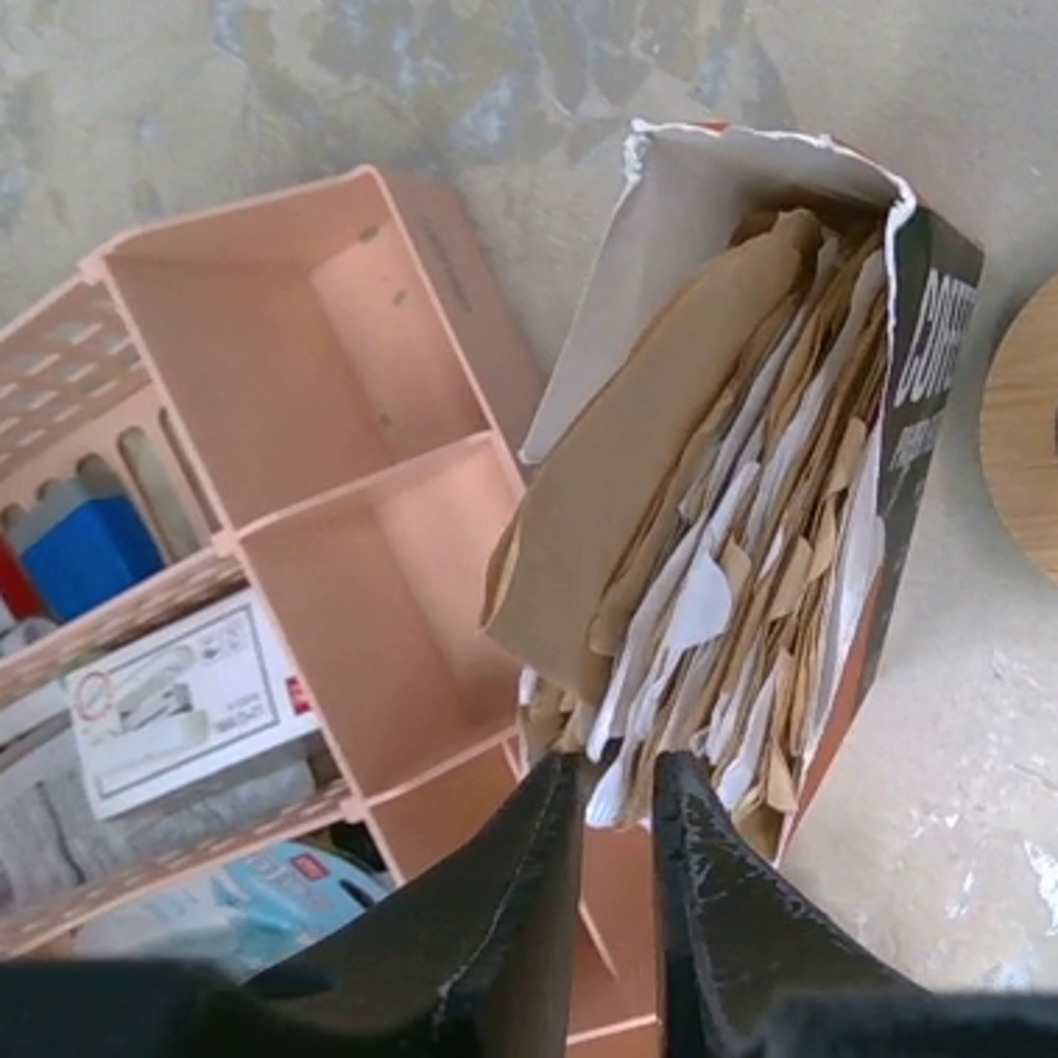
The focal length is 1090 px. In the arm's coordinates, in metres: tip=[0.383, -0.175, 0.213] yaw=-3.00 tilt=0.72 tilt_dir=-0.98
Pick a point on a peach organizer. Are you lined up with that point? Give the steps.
Peach organizer: pixel (302, 372)
Spot straight below the gripper: (749, 671)
Offset right in the picture ≈ -0.177 m
Offset up in the picture ≈ 0.057 m
Picture right, in the arm's axes = (cos(yaw), sin(yaw)) = (cos(-3.00), sin(-3.00)) = (-0.990, -0.141)
Picture up, in the arm's axes = (-sin(yaw), cos(yaw)) = (0.141, -0.990)
Move = offset right · picture right + offset up · picture up = -0.177 · (-0.990, -0.141) + 0.057 · (0.141, -0.990) = (0.183, -0.031) m
New position = tip + move = (0.383, -0.175) + (0.183, -0.031) = (0.566, -0.206) m
Length of the move = √(0.183² + (-0.031)²) = 0.186 m
Lined up (within 0.02 m)? 0.186 ≥ 0.02, so no
